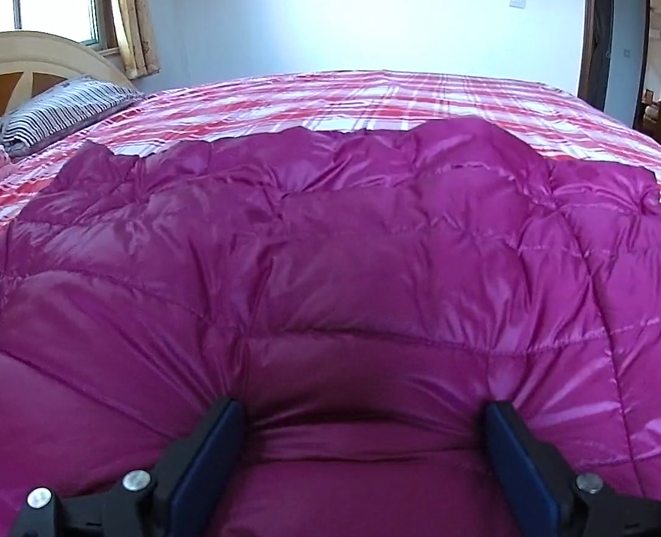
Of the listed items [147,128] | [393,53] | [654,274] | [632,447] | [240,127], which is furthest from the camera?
[393,53]

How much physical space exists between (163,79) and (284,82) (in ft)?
4.43

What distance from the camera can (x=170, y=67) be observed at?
73.48 inches

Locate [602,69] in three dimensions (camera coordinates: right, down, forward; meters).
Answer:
(2.285, -1.842, 2.324)

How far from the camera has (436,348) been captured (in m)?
0.11

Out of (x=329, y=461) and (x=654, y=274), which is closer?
(x=329, y=461)

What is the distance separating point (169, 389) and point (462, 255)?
116mm

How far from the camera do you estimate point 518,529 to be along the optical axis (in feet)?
0.22

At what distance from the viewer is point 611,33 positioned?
2.21 m

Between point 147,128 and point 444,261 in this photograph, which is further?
point 147,128

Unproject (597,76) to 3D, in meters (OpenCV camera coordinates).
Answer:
(2.210, -1.740, 2.329)

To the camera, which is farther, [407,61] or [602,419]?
[407,61]

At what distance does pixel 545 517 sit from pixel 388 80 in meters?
0.98

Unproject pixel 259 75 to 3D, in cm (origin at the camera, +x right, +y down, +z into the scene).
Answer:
(-42.0, -112.2, 197.2)

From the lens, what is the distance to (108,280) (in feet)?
0.45

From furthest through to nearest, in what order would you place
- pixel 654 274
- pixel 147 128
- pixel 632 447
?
pixel 147 128 > pixel 654 274 > pixel 632 447

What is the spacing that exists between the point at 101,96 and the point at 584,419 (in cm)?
151.0

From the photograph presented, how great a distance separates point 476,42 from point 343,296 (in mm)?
2183

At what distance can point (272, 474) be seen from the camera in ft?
0.29

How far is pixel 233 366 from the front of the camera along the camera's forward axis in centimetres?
11.9

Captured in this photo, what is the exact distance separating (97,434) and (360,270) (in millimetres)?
107

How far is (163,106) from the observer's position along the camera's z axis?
2.935 ft

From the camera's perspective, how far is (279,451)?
9.7 centimetres
